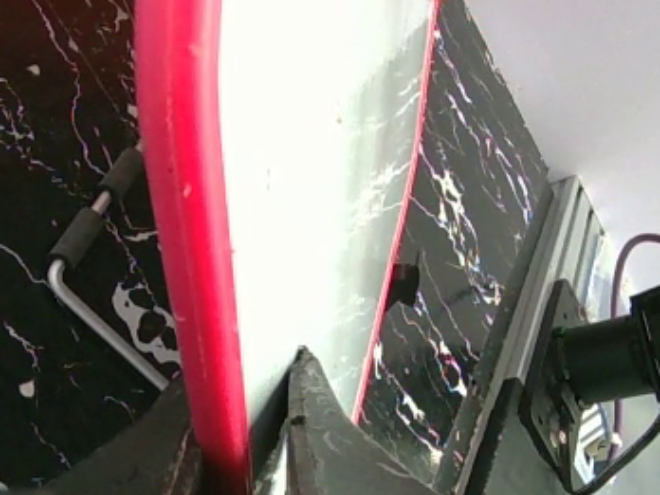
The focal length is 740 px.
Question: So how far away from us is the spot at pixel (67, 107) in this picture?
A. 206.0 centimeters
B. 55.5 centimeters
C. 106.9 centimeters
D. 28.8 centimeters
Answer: D. 28.8 centimeters

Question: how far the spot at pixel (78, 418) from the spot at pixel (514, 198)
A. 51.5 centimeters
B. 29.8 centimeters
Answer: A. 51.5 centimeters

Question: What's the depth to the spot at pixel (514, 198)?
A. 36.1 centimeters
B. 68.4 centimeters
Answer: B. 68.4 centimeters

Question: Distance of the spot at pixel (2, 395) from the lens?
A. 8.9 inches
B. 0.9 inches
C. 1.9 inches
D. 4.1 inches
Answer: A. 8.9 inches

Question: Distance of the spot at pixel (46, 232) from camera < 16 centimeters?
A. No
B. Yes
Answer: A. No

